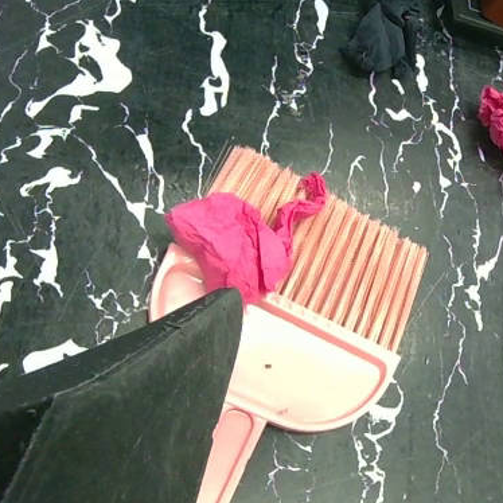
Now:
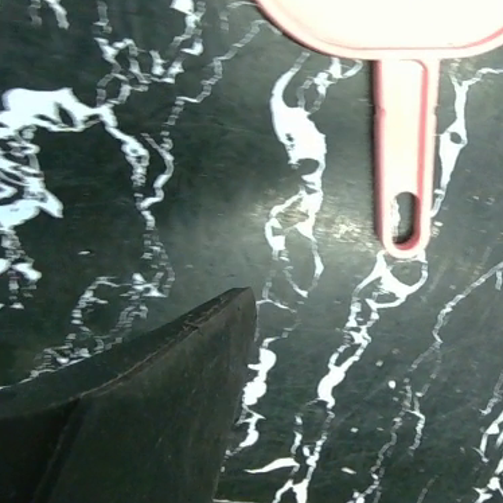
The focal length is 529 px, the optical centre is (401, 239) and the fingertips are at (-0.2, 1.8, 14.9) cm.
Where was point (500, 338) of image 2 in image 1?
[496, 428]
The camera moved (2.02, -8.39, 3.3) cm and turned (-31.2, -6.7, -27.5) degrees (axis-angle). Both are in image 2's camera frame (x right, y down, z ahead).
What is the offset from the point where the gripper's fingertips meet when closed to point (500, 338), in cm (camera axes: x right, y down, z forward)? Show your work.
Match in image 1: (496, 428)
Lens distortion: small
With the camera's turn undone = (496, 428) rotated by (31.2, 6.7, 27.5) degrees = (525, 179)
Disparity in y = 179 − 338 = -159 px
Pixels from centre = 179 − 239 = -60 px
Depth = (focal length × move down − pixels from centre × move ahead) ÷ disparity = (529 × (-8.39) − (-60) × 3.3) ÷ (-159) = (-4438.31 − (-198)) ÷ (-159) = -4240.31 ÷ (-159) = 26.7 cm
Right of the camera = (x − centre x) × depth ÷ focal length = (500 − 401) × 26.7 ÷ 529 = 5.0 cm
Down from the camera = (y − centre y) × depth ÷ focal length = (338 − 239) × 26.7 ÷ 529 = 5.0 cm
Offset = (right, down, depth) − fingertips = (5.0, 5.0, 26.7) − (-0.2, 1.8, 14.9) = (5.2, 3.2, 11.8) cm
Between the fingers? no
